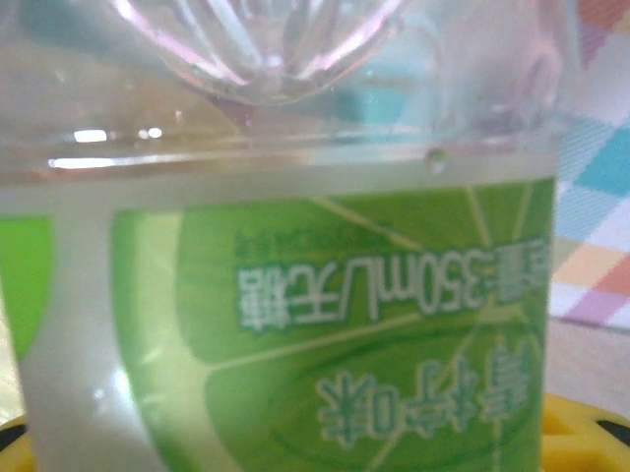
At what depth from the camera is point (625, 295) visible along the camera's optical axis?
67.2cm

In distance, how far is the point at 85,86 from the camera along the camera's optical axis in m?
0.186

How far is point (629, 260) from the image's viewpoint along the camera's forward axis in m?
0.618

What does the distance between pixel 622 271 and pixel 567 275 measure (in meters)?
0.089

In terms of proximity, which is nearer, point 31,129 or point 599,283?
point 31,129

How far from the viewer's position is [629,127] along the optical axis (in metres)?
0.472

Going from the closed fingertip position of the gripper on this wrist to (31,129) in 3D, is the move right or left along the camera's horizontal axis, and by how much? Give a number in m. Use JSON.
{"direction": "left", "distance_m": 0.126}

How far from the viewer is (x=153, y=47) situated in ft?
0.654

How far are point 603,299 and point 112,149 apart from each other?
0.807 meters

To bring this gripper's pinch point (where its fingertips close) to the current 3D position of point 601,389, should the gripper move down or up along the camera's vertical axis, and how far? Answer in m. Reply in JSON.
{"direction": "down", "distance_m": 0.205}

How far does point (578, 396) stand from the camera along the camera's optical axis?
0.581m

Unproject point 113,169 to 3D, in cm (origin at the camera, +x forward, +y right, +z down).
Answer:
(17.9, -9.1, -3.2)

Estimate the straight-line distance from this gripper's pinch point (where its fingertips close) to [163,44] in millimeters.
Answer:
191

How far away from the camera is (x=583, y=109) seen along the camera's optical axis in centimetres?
45.9

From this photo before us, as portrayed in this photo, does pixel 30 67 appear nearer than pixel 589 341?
Yes

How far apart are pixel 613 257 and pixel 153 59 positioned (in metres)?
0.716

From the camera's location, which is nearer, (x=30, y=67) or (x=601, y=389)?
(x=30, y=67)

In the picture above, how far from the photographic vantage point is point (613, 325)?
727 millimetres

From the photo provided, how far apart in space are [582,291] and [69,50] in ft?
2.577

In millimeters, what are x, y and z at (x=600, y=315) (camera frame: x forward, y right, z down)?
(708, 540, 144)

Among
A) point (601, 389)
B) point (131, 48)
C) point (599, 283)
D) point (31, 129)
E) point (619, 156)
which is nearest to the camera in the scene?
point (31, 129)

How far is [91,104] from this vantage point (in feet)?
0.612

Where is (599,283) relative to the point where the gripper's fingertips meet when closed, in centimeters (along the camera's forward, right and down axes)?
(56.1, 49.6, 4.4)

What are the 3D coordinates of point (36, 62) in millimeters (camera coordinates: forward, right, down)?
(176, -125, -81)

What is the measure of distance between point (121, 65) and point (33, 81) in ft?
0.129

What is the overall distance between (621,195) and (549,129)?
0.182 meters

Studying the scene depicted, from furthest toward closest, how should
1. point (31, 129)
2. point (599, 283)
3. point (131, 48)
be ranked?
point (599, 283)
point (131, 48)
point (31, 129)
